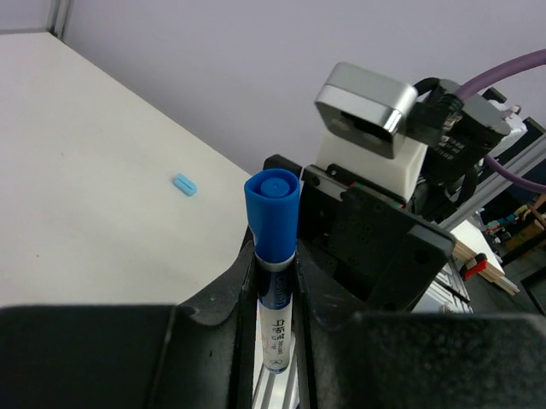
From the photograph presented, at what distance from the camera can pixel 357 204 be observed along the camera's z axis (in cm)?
18.2

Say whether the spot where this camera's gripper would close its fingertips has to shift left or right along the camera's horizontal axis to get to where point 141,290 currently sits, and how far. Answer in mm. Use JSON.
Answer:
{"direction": "left", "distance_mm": 177}

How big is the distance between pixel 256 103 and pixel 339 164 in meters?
0.618

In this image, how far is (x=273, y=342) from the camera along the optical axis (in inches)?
6.34

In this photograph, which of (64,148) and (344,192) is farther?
(64,148)

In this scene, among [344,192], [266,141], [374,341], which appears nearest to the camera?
[374,341]

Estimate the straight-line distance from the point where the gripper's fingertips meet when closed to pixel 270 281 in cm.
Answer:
2.8

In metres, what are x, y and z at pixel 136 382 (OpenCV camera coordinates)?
(-0.013, 0.016, 0.031)

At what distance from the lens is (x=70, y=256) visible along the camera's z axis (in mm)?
412

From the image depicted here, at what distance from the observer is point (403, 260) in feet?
0.535

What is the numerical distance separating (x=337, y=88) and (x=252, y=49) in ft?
2.086

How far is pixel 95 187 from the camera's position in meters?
0.509

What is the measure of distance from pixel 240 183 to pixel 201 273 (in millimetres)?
281

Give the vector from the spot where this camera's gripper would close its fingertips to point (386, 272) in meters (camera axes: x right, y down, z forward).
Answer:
(0.057, 0.015, 0.019)

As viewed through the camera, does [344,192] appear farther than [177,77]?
No

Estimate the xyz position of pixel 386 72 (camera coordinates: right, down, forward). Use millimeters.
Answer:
(222, -274, 682)

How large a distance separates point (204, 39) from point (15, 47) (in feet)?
1.168

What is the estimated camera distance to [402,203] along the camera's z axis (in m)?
0.183

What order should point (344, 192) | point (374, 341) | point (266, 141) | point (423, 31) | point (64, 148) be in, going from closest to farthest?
point (374, 341) → point (344, 192) → point (64, 148) → point (423, 31) → point (266, 141)

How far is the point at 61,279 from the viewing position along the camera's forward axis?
1.274ft

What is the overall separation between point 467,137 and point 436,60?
0.553 m

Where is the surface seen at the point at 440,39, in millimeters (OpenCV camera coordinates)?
(312, -319, 634)

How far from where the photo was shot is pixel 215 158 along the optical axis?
0.754 m

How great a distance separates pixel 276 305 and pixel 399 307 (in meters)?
0.070

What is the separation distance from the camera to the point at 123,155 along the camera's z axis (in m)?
0.591

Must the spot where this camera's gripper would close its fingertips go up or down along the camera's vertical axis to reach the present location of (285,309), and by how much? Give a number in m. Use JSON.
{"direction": "down", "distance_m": 0.025}

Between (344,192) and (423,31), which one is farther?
(423,31)
